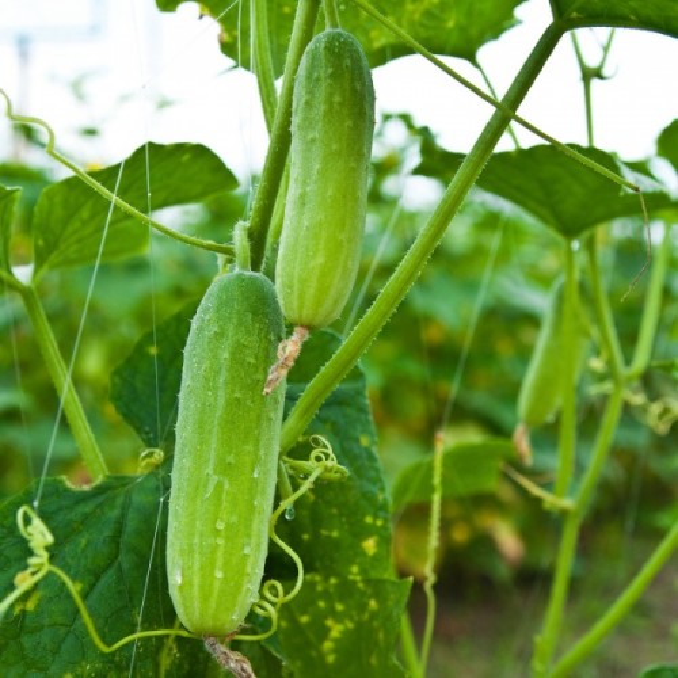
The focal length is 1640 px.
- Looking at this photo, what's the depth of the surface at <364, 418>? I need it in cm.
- roughly 68.0 cm
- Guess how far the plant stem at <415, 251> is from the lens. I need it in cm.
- roughly 57.8 cm
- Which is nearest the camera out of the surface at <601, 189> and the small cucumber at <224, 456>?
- the small cucumber at <224, 456>
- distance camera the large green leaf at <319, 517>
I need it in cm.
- roughly 67.1 cm
